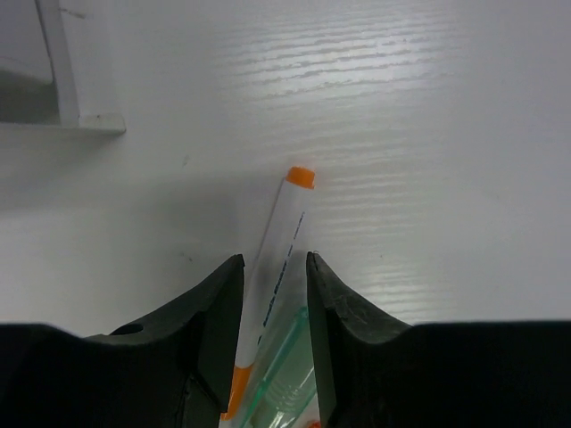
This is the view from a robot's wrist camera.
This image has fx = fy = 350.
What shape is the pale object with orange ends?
Long, thin and straight
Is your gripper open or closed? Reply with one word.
Open
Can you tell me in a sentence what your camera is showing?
Two black gripper fingers are above a pale surface with a slim whitish stick that has orange ends, a translucent green object beside it, and part of a pale box-like object in the upper left corner.
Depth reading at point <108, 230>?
153 millimetres
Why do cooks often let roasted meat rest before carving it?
Resting helps the meat keep more of its juices when it is cut.
